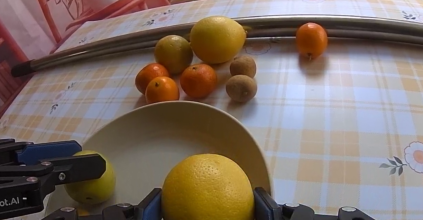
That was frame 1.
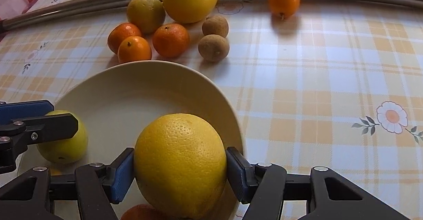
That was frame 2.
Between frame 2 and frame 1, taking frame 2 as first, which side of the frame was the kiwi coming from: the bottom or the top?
the top
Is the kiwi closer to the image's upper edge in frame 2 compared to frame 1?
yes
